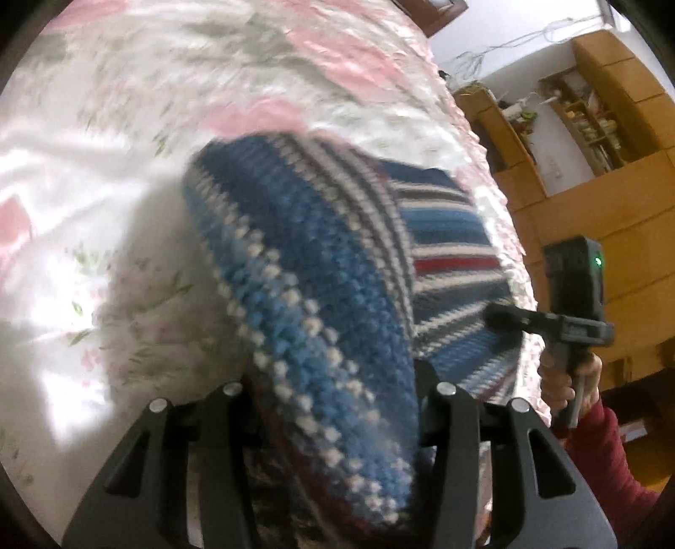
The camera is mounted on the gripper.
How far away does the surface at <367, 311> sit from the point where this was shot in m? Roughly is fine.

0.07 m

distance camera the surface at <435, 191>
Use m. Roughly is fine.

0.18 m

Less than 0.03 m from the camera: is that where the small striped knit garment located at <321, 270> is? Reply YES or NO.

NO

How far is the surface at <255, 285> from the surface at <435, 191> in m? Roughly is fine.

0.17 m

